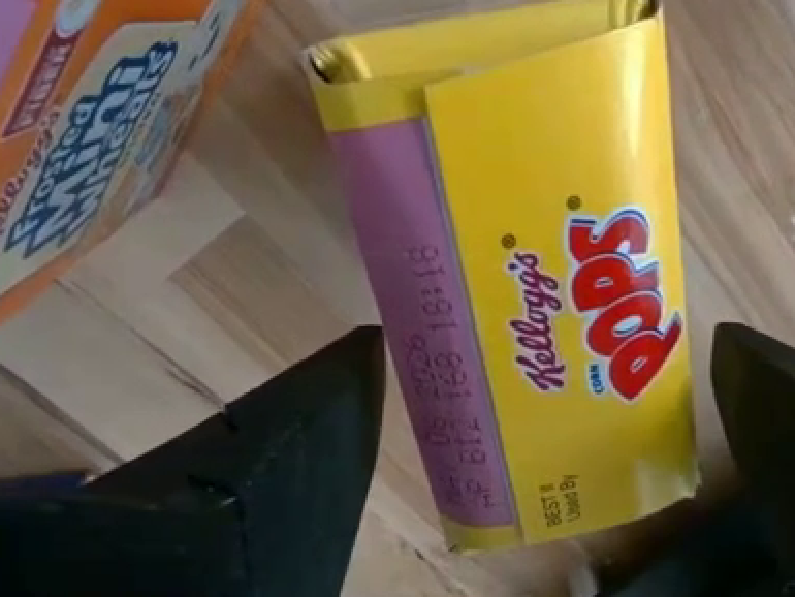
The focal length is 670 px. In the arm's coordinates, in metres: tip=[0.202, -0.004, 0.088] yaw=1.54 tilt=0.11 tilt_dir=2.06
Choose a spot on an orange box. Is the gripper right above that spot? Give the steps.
Orange box: at (38, 11)
Going straight down, the gripper lands at: (560, 350)
Offset right in the image ≈ -0.060 m
Offset up in the image ≈ 0.051 m
Image right, in the arm's axes = (cos(yaw), sin(yaw)) = (cos(1.54), sin(1.54)) = (0.031, 1.000)
Image up, in the arm's axes = (-sin(yaw), cos(yaw)) = (-1.000, 0.031)
Move = offset right * image right + offset up * image up = -0.060 * (0.031, 1.000) + 0.051 * (-1.000, 0.031) = (-0.053, -0.058) m
Target = tip + move = (0.202, -0.004) + (-0.053, -0.058) = (0.149, -0.062) m
Length of the move = sqrt((-0.053)^2 + (-0.058)^2) = 0.079 m
Lined up (within 0.02 m)? 0.079 >= 0.02, so no
